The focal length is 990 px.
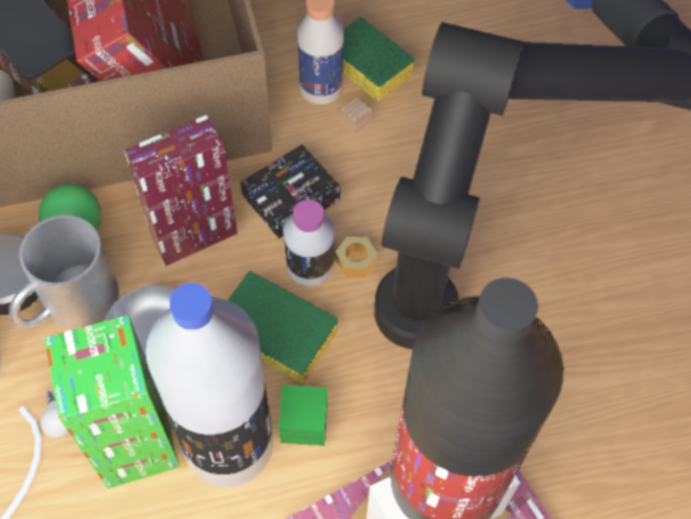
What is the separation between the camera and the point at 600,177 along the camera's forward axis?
112.8 cm

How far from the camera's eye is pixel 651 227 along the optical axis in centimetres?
109.7

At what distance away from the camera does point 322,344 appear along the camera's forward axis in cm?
99.4

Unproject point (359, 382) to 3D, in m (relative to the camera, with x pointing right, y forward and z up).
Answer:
(0.014, 1.004, -0.125)

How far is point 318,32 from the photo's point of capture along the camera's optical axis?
1.074m

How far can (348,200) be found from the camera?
1.109 meters

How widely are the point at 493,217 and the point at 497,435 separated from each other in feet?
1.865

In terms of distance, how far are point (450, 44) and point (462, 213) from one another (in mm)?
141

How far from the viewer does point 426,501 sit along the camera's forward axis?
27.46 inches

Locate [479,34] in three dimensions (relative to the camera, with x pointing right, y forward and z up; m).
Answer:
(0.112, 0.832, 0.188)

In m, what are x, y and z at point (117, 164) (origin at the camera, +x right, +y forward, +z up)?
(-0.252, 1.086, 0.105)

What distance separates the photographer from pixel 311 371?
1005mm

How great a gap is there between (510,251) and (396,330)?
0.172m

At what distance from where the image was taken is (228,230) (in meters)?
1.068

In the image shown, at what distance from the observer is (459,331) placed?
0.540 metres
